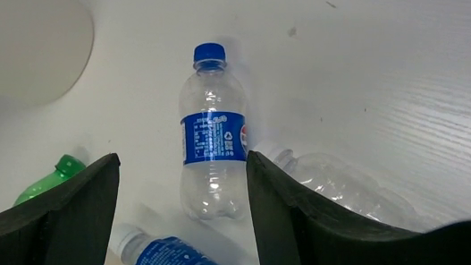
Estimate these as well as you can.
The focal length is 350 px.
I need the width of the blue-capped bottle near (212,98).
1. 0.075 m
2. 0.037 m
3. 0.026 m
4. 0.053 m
4
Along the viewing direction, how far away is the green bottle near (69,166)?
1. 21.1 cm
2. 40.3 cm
2
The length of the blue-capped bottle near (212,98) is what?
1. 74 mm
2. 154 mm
2
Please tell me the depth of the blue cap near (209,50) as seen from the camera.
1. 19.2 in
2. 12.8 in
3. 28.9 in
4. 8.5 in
2
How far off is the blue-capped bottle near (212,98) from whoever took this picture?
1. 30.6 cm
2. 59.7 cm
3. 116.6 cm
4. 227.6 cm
1
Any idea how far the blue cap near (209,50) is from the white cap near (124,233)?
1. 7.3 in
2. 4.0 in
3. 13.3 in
1
